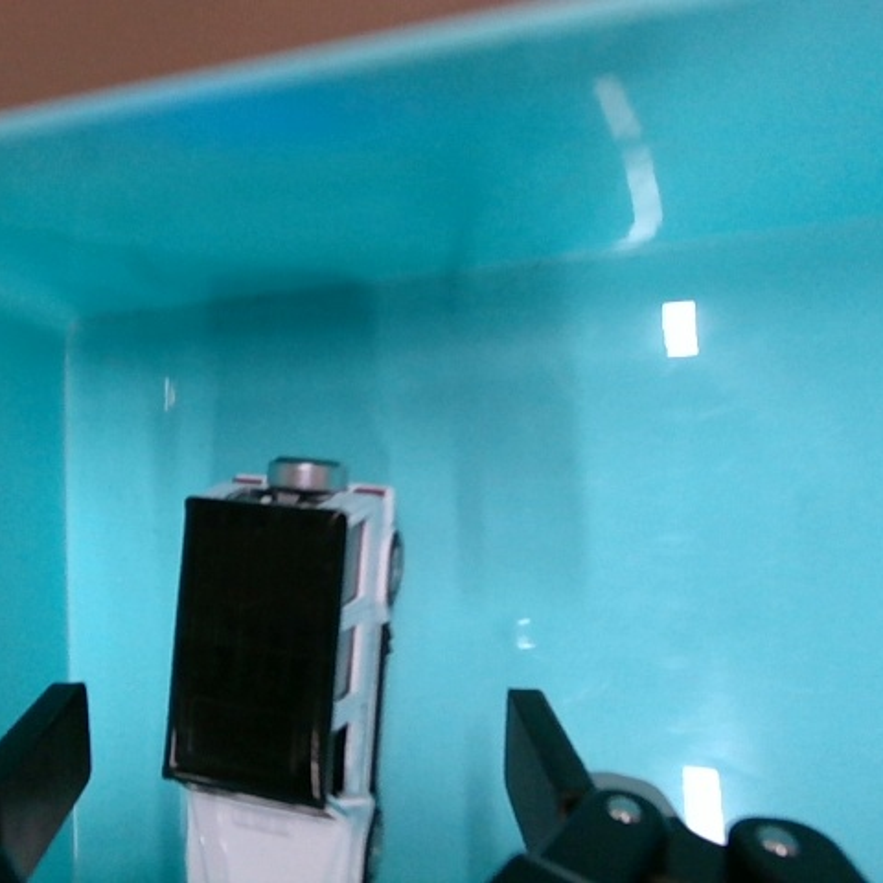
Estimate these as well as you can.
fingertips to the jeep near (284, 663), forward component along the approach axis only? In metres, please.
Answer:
0.010 m
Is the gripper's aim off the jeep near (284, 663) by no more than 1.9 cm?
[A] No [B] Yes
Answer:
[B] Yes
